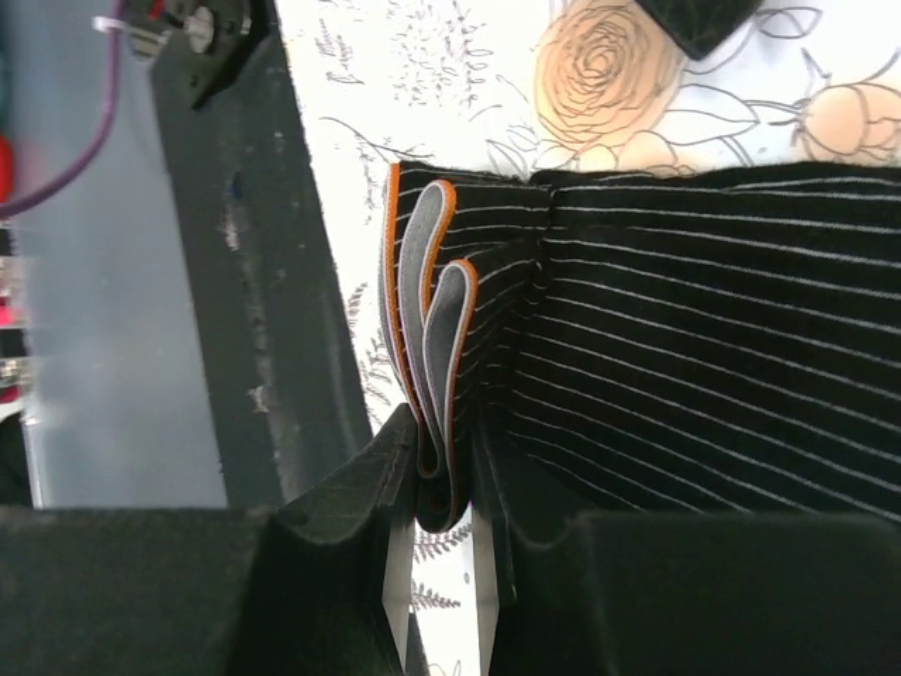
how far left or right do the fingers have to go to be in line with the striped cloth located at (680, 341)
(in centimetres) right: 5.1
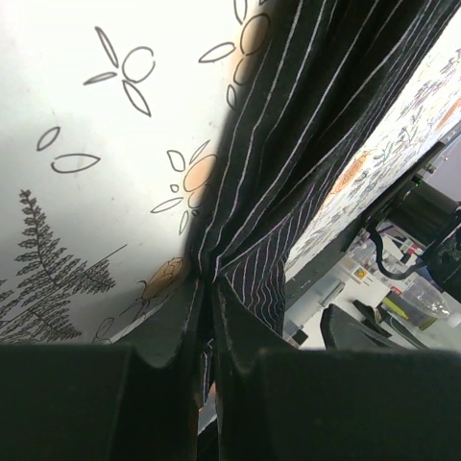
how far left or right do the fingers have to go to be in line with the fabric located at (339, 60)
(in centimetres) right: 3.7
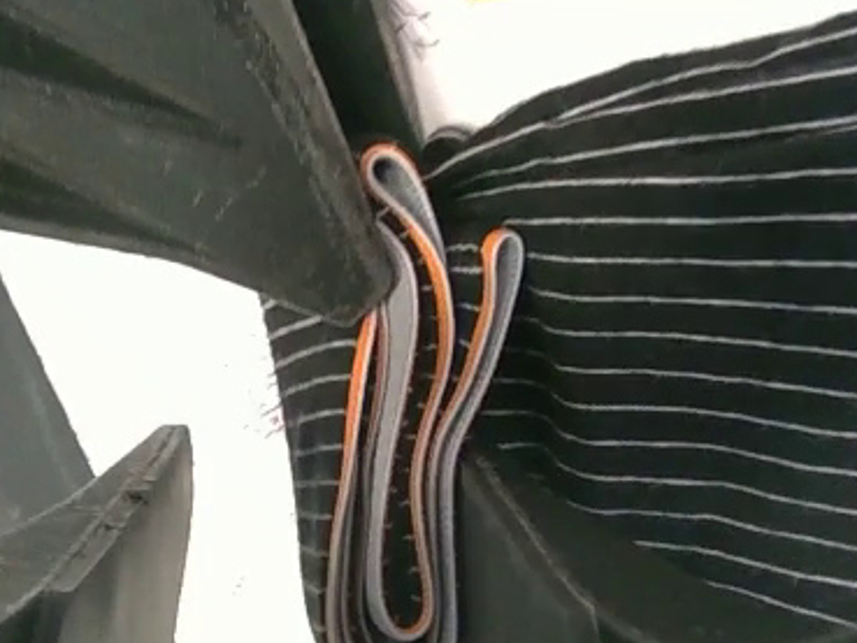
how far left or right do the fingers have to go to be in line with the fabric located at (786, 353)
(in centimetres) right: 5.9
